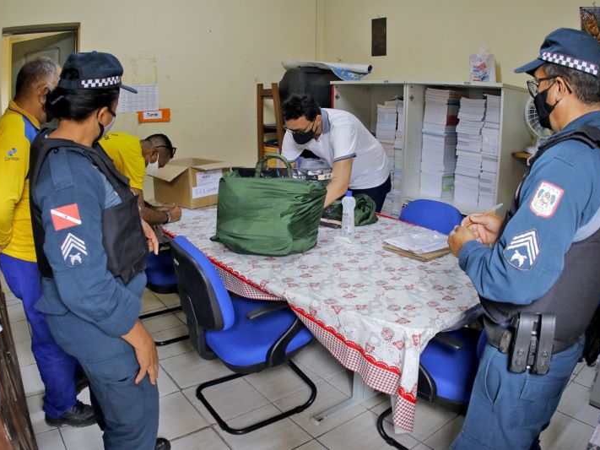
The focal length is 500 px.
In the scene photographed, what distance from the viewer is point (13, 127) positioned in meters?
1.89

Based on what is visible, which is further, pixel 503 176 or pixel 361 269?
pixel 503 176

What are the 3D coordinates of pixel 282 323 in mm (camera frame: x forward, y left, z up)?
(2051, 73, -407)

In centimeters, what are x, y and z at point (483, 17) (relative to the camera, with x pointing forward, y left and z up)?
(341, -126, 142)

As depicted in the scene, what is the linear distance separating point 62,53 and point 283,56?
5.89 ft

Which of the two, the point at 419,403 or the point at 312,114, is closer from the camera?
the point at 419,403

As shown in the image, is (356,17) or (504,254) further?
(356,17)

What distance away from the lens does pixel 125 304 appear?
1.33m

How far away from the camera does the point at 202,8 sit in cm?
391

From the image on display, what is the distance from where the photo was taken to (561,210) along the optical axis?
1.20 meters

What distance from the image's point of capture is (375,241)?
7.82ft

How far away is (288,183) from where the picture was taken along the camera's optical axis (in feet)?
6.75

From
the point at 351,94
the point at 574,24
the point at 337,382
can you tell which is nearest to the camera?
the point at 337,382

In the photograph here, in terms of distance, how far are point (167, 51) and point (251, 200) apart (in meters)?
2.29

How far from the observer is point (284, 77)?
157 inches

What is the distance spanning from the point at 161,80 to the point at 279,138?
101cm

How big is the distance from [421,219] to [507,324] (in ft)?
4.73

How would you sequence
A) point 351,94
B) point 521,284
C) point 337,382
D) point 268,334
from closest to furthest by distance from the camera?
point 521,284, point 268,334, point 337,382, point 351,94

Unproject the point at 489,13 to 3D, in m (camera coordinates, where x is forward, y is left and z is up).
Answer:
(3.37, -1.28, 1.44)

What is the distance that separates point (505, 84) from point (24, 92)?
8.58 ft

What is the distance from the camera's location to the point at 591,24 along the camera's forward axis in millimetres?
2862

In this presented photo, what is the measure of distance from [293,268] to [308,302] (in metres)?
0.29

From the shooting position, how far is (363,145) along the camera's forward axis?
3.15m
